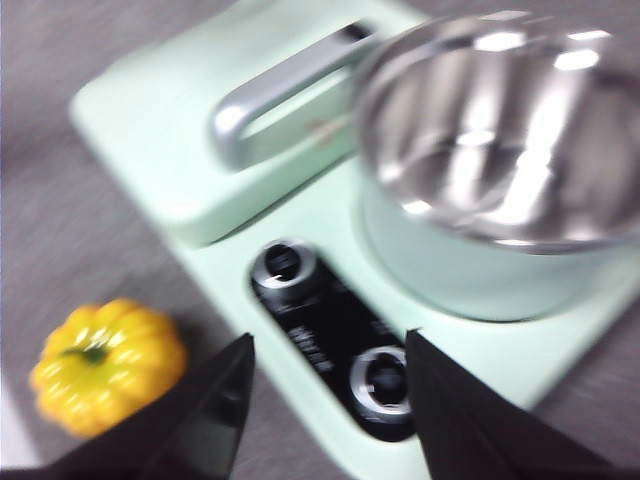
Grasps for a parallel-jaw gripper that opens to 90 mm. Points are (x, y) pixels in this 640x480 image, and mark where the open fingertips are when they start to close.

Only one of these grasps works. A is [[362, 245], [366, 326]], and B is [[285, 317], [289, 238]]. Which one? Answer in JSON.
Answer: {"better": "B", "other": "misses"}

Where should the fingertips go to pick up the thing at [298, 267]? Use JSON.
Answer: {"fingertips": [[283, 235], [289, 321]]}

